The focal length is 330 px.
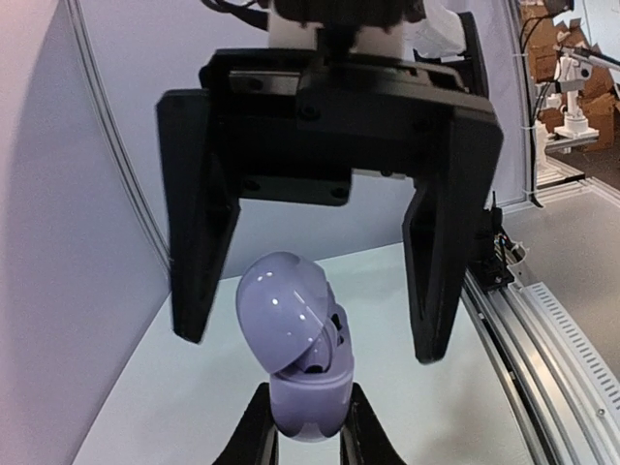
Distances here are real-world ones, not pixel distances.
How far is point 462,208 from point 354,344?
482 millimetres

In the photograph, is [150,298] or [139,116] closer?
[139,116]

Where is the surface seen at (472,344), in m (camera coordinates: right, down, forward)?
(0.254, 0.181, 0.444)

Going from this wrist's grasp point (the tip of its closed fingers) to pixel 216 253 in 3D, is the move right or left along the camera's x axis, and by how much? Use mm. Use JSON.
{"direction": "left", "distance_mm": 35}

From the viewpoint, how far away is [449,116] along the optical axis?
0.311 ft

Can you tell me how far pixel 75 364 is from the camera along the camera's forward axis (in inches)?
19.16

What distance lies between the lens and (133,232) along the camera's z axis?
78.6 centimetres

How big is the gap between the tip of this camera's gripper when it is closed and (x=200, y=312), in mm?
45

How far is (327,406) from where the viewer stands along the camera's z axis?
0.070m

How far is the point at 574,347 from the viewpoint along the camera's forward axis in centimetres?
35.4

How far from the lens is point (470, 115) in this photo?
91mm

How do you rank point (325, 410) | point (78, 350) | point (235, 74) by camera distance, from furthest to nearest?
point (78, 350)
point (235, 74)
point (325, 410)

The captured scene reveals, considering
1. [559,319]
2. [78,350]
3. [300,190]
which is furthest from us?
[78,350]

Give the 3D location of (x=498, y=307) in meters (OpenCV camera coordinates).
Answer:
(0.329, 0.138, 0.492)

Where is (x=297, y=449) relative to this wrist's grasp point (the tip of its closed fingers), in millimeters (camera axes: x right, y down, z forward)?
(-13, 244, 280)

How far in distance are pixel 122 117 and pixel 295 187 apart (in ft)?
2.636

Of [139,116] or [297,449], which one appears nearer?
[297,449]

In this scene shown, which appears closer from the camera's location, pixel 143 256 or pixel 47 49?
pixel 47 49

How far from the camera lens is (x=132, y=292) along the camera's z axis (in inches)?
28.52

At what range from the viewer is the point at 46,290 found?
0.473 m

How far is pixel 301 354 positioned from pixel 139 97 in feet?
2.763

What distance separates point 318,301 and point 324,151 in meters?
0.074

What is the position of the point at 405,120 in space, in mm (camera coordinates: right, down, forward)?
(32, -35, 102)

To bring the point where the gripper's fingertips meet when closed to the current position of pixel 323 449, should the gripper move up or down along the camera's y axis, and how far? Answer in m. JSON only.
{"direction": "down", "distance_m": 0.238}

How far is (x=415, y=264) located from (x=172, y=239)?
0.286 ft

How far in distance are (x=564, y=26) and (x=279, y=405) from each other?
4510mm

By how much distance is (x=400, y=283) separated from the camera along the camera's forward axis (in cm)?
63.7
